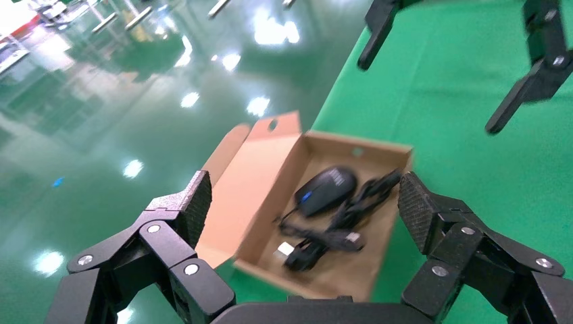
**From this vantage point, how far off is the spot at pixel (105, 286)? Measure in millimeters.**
88

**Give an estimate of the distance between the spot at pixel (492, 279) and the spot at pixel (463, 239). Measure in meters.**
0.017

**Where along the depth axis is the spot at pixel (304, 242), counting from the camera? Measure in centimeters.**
41.3

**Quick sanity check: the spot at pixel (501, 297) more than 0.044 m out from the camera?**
Yes

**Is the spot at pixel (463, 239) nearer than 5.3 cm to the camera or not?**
No

